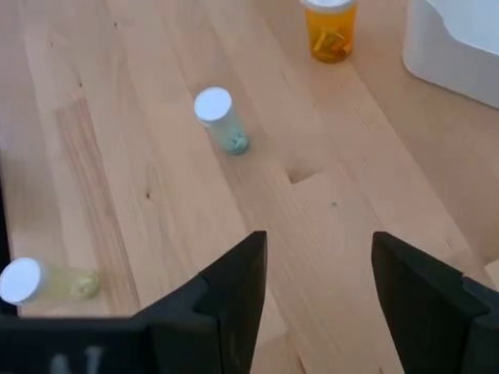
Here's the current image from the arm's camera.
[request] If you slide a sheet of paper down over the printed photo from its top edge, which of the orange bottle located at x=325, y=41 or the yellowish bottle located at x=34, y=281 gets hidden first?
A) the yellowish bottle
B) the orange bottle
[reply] B) the orange bottle
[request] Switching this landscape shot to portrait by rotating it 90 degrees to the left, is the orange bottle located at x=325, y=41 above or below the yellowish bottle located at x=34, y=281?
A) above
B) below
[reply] A) above
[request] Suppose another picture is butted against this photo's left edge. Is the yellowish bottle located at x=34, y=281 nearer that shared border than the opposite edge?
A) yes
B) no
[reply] A) yes
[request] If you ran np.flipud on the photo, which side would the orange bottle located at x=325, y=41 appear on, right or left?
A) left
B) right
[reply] B) right
